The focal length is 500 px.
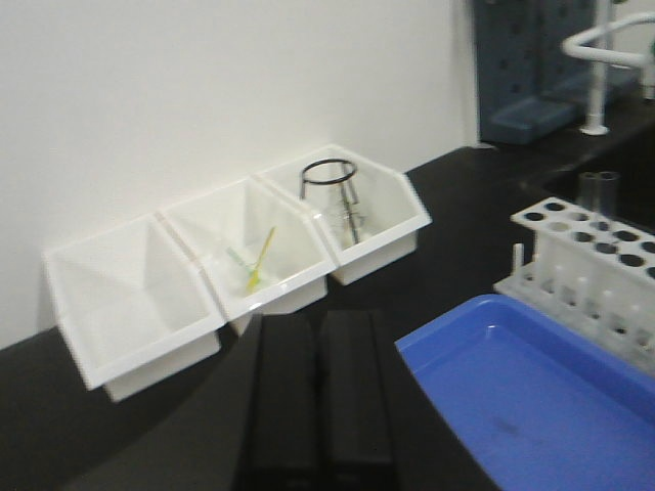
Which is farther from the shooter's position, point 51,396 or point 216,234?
point 216,234

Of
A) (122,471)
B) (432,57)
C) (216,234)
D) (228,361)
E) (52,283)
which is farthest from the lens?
(432,57)

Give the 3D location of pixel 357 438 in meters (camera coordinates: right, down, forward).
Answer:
(0.006, 0.032, 0.076)

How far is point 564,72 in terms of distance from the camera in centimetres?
107.9

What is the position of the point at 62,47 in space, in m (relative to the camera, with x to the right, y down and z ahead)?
(-0.302, -0.211, 0.601)

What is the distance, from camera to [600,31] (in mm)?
877

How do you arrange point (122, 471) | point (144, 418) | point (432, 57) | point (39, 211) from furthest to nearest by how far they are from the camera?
point (432, 57) > point (39, 211) > point (144, 418) > point (122, 471)

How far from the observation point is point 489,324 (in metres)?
0.580

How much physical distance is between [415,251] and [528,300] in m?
0.180

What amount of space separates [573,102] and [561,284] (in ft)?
1.926

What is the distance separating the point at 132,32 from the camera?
0.635 meters

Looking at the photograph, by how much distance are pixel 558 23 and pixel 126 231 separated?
0.911m

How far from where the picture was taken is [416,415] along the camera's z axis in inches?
3.24

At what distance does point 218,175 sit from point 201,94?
0.405ft

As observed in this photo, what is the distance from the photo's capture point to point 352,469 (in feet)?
0.234

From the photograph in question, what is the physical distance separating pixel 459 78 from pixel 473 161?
160 mm

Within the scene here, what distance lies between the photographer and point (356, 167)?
0.717m

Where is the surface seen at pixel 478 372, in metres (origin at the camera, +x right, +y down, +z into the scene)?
(0.170, 0.156, 0.532)

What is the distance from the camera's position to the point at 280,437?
79mm

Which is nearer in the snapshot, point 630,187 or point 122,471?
point 122,471

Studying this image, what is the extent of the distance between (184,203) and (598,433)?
1.896 ft

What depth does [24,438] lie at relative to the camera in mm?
556

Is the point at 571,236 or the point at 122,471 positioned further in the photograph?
the point at 571,236
